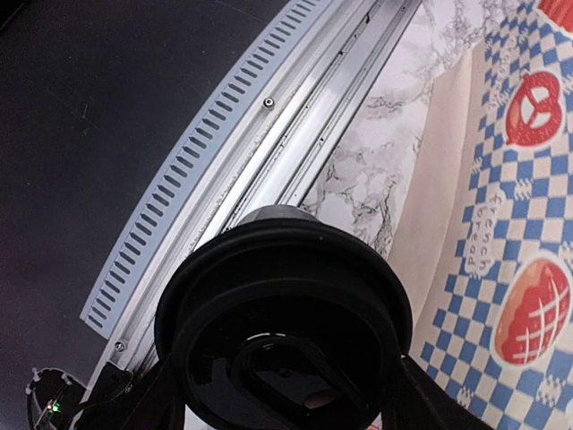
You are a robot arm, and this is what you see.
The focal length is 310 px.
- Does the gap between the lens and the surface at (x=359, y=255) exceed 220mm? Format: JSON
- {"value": false}
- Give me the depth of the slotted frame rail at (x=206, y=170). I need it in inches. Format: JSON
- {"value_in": 10.8}
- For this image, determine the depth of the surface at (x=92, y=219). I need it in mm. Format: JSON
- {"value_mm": 263}
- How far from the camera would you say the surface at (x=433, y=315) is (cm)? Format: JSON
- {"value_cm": 18.5}
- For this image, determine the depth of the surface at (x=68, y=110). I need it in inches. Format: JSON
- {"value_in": 10.5}
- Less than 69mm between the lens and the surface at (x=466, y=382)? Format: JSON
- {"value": false}
